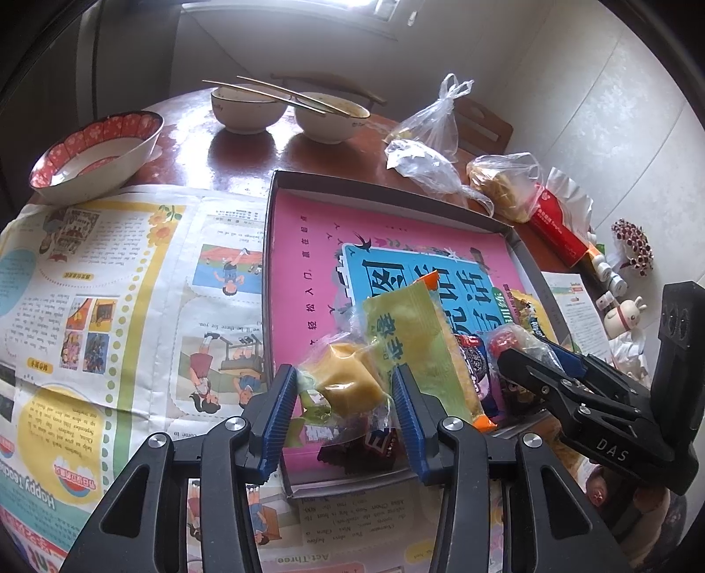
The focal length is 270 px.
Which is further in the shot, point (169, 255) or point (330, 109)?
point (330, 109)

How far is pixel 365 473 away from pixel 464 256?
0.235 meters

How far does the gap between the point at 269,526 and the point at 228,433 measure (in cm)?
8.7

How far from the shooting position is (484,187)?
15.54 inches

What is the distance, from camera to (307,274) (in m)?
0.190

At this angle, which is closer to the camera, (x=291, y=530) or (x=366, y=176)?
(x=291, y=530)

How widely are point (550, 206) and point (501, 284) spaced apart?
328 mm

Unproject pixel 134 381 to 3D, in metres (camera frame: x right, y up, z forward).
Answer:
(-0.124, -0.047, 0.118)

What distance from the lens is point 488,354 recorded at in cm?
17.2

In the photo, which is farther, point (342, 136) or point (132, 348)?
point (342, 136)

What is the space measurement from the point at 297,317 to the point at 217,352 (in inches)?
2.17

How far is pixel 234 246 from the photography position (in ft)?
0.644

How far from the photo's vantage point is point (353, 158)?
349 millimetres

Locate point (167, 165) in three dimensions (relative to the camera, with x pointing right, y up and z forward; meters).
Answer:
(-0.201, 0.152, 0.227)

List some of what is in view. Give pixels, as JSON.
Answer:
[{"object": "red-patterned bowl", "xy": [97, 150]}, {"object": "clear wrapper", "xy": [348, 379]}]

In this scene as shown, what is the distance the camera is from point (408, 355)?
5.19 inches

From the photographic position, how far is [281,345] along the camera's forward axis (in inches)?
6.08

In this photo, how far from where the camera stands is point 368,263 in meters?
0.217
